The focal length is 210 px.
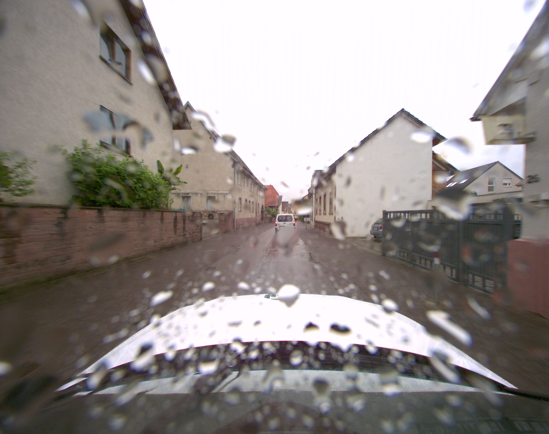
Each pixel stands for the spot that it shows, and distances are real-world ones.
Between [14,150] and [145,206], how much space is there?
2.92 meters

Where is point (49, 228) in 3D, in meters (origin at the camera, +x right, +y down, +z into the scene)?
(-4.55, 0.25, 4.07)

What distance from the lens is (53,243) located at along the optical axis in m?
4.17

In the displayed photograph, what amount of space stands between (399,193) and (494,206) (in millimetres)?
12198

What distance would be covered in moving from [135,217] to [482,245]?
8.78 meters

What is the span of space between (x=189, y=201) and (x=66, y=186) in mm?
16750

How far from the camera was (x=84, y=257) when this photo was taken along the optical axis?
15.8ft

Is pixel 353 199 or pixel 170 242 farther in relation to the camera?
pixel 353 199

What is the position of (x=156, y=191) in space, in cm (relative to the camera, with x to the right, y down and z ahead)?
(-412, -80, 696)

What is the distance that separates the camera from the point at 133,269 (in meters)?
5.41

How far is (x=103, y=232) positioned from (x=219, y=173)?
1699cm

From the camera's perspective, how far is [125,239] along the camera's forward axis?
6.03 m

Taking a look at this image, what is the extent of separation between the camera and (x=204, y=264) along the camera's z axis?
619 cm

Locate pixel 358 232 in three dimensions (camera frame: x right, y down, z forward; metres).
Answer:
(5.72, 1.19, 14.66)

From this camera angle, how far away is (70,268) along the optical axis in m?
4.44

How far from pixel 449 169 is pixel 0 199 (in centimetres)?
2300

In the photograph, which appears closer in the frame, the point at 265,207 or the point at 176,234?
the point at 176,234

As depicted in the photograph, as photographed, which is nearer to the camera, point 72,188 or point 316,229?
point 72,188

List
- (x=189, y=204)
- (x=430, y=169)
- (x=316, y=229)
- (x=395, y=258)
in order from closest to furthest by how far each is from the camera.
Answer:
(x=395, y=258) < (x=430, y=169) < (x=189, y=204) < (x=316, y=229)

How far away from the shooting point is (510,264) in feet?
11.1

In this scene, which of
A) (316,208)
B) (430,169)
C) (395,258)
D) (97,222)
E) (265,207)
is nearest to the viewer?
(97,222)

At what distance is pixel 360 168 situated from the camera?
14.9m

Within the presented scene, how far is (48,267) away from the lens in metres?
4.04
